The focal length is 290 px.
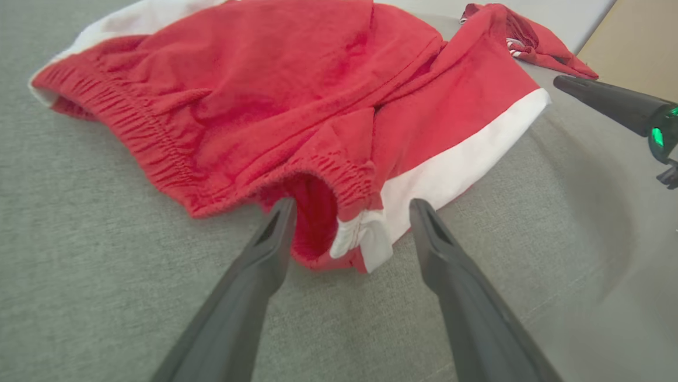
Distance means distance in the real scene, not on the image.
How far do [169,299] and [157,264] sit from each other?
17 millimetres

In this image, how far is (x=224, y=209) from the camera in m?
0.13

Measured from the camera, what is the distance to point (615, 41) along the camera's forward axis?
0.92m

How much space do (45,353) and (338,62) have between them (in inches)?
7.61

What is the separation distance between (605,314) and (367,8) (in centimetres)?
26.3

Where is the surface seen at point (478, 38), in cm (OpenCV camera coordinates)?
(12.4, -13.6, 24.7)

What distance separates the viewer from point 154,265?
4.53 inches

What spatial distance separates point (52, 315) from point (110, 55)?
0.375ft

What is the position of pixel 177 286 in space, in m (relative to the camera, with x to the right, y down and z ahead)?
(-0.066, 0.039, 0.112)

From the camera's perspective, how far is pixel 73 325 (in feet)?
0.31

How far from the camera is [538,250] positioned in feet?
0.60

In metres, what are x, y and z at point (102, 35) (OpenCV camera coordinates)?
(-0.124, -0.082, 0.144)

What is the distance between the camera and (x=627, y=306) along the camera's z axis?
0.18m

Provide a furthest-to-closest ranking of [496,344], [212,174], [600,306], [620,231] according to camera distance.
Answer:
[620,231], [600,306], [212,174], [496,344]

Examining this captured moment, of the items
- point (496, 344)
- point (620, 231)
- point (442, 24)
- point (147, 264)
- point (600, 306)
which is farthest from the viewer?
point (442, 24)

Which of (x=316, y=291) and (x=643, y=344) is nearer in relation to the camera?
(x=316, y=291)

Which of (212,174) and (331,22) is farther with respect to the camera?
(331,22)

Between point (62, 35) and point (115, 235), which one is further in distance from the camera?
point (62, 35)

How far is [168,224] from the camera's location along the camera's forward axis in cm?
12.7

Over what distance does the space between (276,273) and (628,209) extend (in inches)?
12.90

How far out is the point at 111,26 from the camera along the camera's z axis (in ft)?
0.49

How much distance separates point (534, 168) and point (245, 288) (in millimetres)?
257

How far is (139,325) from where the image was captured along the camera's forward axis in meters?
0.10
